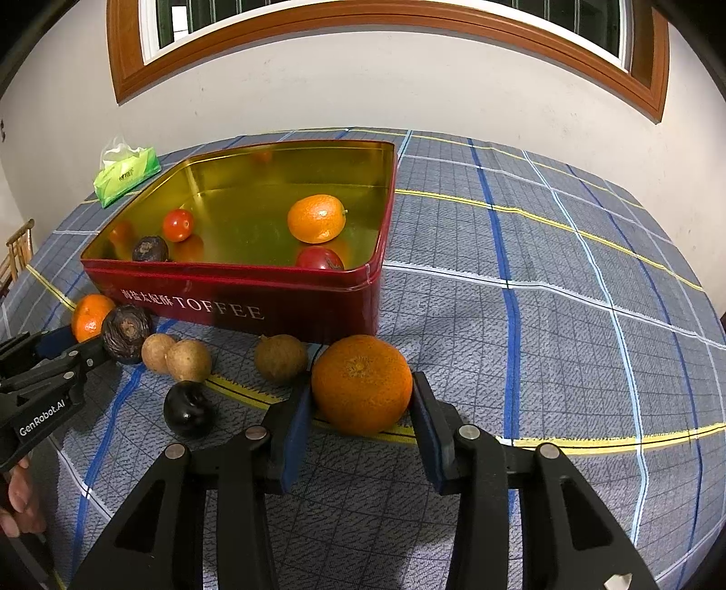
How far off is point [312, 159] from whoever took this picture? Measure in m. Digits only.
0.235

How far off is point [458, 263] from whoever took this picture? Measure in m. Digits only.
0.184

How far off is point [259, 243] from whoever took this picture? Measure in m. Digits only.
0.200

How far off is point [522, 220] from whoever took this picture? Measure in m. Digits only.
0.225

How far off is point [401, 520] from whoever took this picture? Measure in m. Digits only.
0.088

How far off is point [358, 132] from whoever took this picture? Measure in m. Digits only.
0.393

